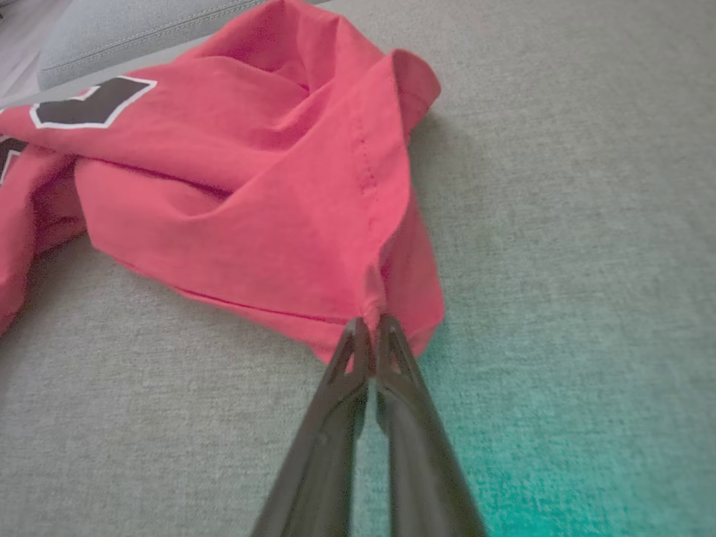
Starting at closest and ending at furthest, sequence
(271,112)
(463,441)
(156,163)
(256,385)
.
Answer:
(463,441) → (256,385) → (156,163) → (271,112)

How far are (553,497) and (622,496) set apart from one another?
17 mm

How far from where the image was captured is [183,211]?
0.439 feet

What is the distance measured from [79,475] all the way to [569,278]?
174 mm

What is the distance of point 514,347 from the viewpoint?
108 millimetres

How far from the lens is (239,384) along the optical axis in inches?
4.72

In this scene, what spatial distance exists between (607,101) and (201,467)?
206mm

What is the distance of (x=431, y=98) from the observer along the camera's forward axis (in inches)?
6.11

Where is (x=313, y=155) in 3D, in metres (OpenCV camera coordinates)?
(-0.015, -0.037, 0.126)

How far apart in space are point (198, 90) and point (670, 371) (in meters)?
0.20

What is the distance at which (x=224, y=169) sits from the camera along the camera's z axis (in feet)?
0.47

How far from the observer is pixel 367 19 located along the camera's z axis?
24.2 cm

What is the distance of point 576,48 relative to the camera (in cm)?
17.8

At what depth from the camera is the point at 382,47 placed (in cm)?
21.2

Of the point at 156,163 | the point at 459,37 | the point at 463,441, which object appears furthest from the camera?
the point at 459,37

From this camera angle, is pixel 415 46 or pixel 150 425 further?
pixel 415 46

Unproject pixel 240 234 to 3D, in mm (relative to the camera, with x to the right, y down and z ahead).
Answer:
(-39, -11, 124)

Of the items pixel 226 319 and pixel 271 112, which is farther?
pixel 271 112

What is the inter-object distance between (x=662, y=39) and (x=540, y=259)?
0.473 feet

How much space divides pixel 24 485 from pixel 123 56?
52.4 centimetres

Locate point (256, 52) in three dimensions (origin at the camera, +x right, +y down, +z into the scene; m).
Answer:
(-0.049, -0.104, 0.186)

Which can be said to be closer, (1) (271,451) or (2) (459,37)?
(1) (271,451)

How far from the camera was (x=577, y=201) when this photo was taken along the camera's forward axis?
130 mm
